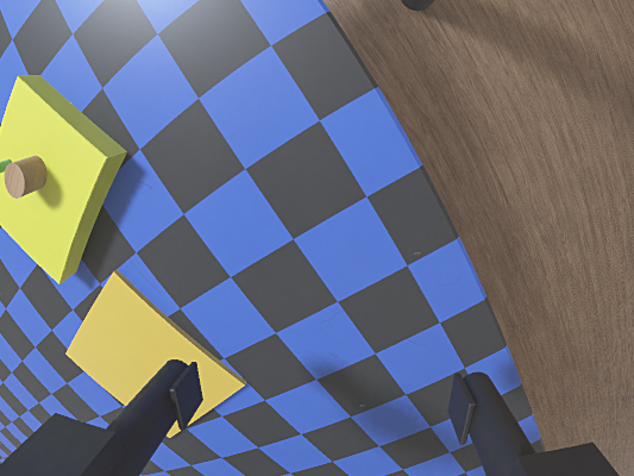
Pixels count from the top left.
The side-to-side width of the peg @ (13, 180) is 0.7 inches.
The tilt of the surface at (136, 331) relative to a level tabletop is 0°.
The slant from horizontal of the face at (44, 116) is 0°.
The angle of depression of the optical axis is 68°.
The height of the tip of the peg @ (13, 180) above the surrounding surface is 0.7 inches.
